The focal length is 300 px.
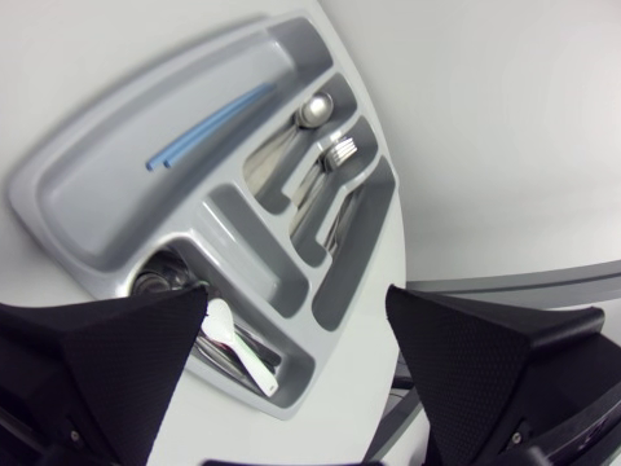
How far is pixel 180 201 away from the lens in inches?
6.73

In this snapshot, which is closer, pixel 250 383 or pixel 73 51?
pixel 73 51

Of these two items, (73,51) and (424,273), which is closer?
(73,51)

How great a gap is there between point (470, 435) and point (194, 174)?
0.728 feet

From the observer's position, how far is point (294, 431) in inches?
11.01

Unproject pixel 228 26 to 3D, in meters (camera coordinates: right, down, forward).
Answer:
(-0.090, -0.230, 0.260)

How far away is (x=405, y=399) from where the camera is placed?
0.81m

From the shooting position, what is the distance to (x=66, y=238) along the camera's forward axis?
0.14m

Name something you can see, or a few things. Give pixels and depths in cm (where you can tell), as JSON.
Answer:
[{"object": "spoon", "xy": [295, 119]}, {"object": "fork", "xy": [335, 158], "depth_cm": 37.3}, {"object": "blue straw", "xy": [208, 130], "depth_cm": 22.9}]

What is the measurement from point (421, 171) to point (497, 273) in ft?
1.31

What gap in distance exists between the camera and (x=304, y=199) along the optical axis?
32.8cm

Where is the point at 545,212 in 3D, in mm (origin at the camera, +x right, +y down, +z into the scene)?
(570, -39, 545)

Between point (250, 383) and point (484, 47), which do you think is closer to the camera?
point (250, 383)

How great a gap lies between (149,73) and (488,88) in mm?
562

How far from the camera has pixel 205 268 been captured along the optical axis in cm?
19.3

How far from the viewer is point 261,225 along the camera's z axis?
0.22 meters

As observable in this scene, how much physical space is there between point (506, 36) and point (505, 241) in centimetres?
50.2

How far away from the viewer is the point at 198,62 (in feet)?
0.61
